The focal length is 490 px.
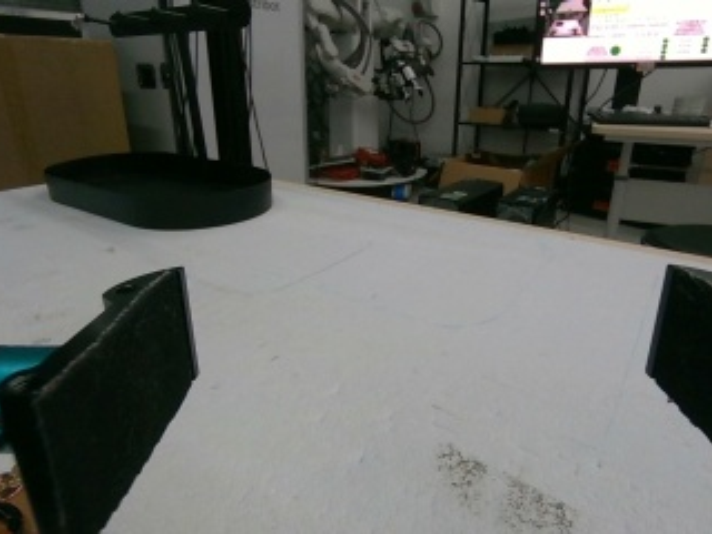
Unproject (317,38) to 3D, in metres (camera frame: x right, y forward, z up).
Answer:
(-0.214, 2.657, 1.256)

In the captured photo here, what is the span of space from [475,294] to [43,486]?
0.902ft

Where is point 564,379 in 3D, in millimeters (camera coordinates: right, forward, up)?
(96, 221, -52)

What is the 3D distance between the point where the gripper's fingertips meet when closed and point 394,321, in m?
0.166

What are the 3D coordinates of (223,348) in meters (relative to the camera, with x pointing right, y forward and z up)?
(-0.068, 0.252, -0.042)

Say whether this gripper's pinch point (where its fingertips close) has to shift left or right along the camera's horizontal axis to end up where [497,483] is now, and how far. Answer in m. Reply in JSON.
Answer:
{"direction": "right", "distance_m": 0.037}

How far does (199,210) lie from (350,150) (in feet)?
9.147

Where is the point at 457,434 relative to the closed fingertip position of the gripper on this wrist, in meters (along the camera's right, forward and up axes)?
(0.028, 0.077, -0.060)

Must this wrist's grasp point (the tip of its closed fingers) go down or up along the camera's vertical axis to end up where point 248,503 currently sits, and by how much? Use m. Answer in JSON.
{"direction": "down", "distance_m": 0.072}

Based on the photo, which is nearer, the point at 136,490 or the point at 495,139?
the point at 136,490

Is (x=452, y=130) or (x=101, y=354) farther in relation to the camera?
(x=452, y=130)

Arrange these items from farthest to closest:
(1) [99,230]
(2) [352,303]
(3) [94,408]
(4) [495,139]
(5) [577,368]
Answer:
(4) [495,139]
(1) [99,230]
(2) [352,303]
(5) [577,368]
(3) [94,408]

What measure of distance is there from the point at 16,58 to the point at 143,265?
5.203 feet

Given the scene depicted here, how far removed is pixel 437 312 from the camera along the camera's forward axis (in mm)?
284

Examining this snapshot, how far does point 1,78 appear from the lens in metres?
1.496

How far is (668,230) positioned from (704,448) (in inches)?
40.34

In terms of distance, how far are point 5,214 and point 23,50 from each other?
1367 mm

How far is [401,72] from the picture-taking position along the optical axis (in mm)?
2940

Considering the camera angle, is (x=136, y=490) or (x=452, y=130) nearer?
(x=136, y=490)

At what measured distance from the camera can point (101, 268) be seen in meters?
0.355

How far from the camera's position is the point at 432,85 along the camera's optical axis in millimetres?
3277

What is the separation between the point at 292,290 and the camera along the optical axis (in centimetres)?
31.6

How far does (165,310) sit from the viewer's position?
8.4 centimetres

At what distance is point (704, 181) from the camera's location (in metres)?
1.590

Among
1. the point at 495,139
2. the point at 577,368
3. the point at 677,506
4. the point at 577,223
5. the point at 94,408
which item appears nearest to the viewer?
the point at 94,408

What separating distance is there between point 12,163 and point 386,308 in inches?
69.02

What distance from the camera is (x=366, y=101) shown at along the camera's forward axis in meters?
3.056
